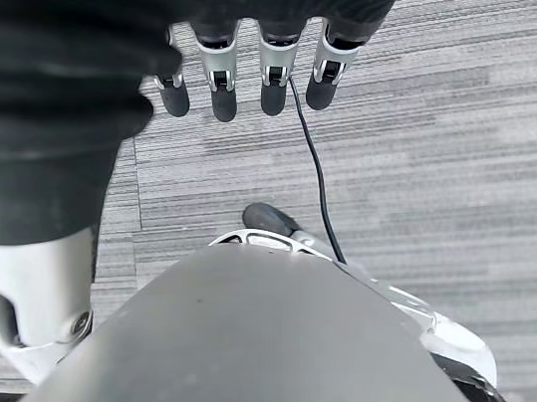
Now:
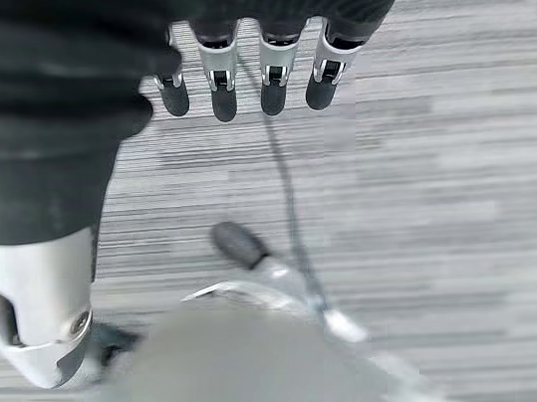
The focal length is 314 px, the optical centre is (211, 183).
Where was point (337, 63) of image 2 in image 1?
on the gripper
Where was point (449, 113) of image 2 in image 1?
[513, 85]
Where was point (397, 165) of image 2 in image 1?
[454, 141]
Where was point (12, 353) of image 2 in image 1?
on the gripper
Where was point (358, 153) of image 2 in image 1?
[409, 129]
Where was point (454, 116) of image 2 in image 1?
[519, 88]
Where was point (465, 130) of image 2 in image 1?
[532, 103]
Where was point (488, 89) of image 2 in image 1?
out of view
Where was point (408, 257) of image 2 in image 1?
[471, 242]
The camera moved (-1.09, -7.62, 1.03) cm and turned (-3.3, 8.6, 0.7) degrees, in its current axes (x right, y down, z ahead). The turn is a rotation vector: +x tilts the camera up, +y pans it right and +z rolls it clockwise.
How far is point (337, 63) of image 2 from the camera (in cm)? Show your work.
In image 1: it moves with the camera, so can't triangulate
Depth by eye ≈ 13.8 cm
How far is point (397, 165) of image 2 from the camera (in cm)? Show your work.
In image 1: (454, 141)
Lens distortion: small
With the camera's turn undone = (454, 141) rotated by (3.3, -8.6, -0.7) degrees = (387, 125)
Disparity in y = 125 - 165 = -40 px
Pixels from centre = 125 - 183 = -58 px
Depth = (focal length * move down - pixels from centre * move ahead) / disparity = (314 * (-7.62) - (-58) * 1.03) / (-40) = (-2392.68 - (-59.74)) / (-40) = -2332.94 / (-40) = 58.3 cm
